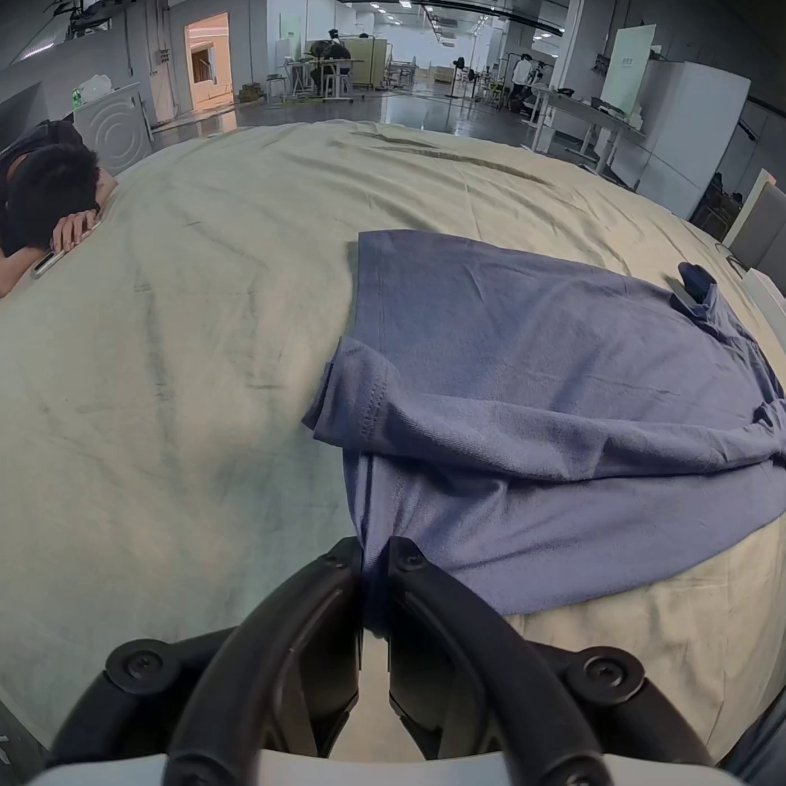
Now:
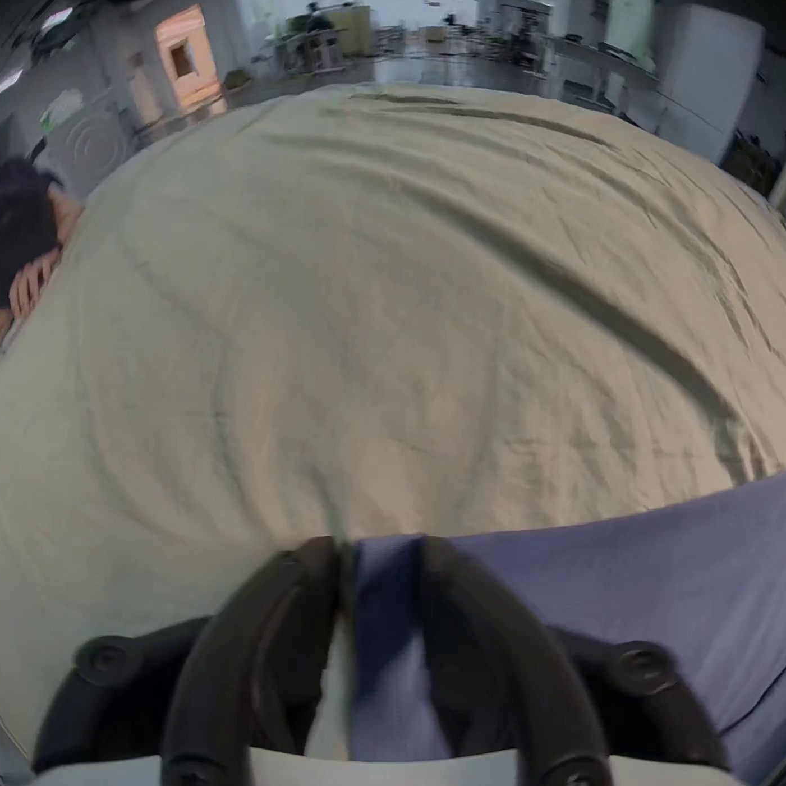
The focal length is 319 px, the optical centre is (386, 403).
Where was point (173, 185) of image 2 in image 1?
[210, 178]
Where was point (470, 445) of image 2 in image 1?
[393, 315]
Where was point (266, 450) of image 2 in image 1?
[281, 311]
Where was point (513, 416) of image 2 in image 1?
[419, 306]
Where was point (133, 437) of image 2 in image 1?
[188, 309]
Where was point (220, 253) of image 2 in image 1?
[256, 224]
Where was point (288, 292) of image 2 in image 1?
[301, 247]
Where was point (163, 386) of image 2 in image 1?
[215, 285]
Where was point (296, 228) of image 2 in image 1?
[307, 216]
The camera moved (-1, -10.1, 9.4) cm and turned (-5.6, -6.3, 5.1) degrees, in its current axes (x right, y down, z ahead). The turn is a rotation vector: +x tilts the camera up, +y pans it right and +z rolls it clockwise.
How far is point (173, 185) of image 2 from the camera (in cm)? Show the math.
In image 1: (210, 178)
Lens distortion: too large to triangulate
Depth ≈ 27.3 cm
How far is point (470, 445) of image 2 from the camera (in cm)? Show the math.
In image 1: (393, 315)
Lens distortion: small
With the camera's turn undone = (393, 315) rotated by (5.6, 6.3, -5.1) degrees = (419, 278)
Shift in y = 278 − 445 = -167 px
Pixels from centre = 278 − 403 = -125 px
Depth = (focal length × move down − pixels from centre × move ahead) / shift = (319 × (-10.1) − (-125) × 9.4) / (-167) = (-3221.9 − (-1175)) / (-167) = -2046.9 / (-167) = 12.3 cm
